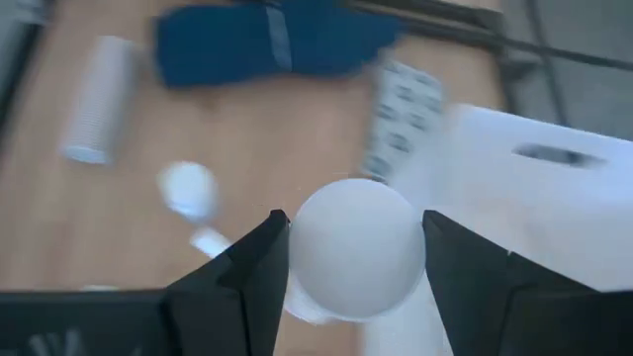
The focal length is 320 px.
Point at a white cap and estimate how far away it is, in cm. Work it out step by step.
Position in the image: (353, 246)
Edges: (357, 178), (357, 317)
Size in the image = 317 - 178 = 139 px
Actual size ≈ 4.3 cm
Depth = focal length · actual size / size in the image = 320 · 4.3 / 139 = 9.9 cm
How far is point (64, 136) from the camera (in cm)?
38.8
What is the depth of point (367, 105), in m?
0.509
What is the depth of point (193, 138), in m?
0.425
